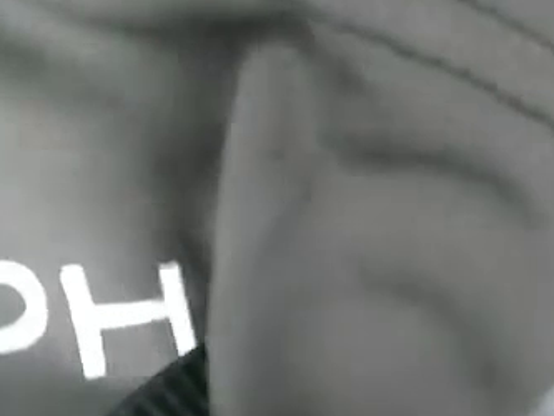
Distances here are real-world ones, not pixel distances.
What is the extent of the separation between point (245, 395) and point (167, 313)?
0.02 metres

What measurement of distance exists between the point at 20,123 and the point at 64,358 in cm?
4.1

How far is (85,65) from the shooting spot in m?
0.11

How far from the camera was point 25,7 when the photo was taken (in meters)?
0.11

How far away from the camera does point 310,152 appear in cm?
11.1

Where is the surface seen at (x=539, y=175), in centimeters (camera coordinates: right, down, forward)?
(3.8, -0.5, 10.4)

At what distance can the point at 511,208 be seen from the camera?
0.11 meters

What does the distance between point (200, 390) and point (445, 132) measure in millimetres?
53

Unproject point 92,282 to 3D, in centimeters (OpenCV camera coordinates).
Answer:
(-3.0, 1.2, 12.7)

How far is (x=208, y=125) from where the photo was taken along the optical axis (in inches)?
4.50

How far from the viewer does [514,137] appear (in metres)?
0.10

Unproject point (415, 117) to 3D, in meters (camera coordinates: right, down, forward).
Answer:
(0.020, -0.013, 0.105)

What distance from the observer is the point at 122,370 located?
0.435ft

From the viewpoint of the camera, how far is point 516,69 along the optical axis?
101 mm

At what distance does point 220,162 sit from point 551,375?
0.207 feet

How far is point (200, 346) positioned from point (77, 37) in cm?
5.2

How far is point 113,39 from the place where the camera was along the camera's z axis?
112 mm

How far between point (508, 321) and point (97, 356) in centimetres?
7.0
